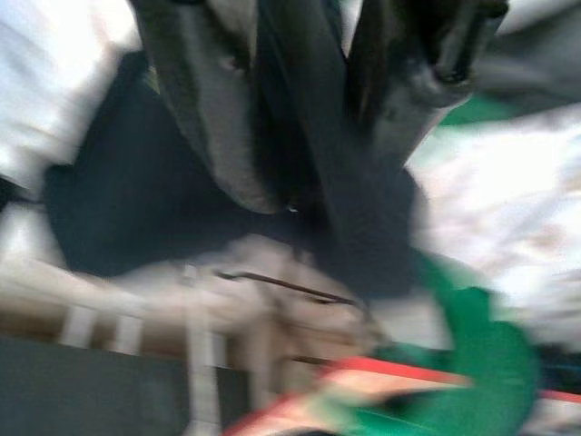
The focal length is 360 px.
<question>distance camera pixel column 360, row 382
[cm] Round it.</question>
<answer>52cm</answer>
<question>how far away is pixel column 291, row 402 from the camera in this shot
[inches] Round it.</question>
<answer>22in</answer>
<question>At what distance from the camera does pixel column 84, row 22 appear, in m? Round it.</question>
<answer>0.76m</answer>
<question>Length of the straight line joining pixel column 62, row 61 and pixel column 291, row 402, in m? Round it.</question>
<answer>0.86m</answer>
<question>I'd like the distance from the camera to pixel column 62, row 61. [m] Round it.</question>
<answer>0.80m</answer>
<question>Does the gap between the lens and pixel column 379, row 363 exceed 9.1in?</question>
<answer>yes</answer>
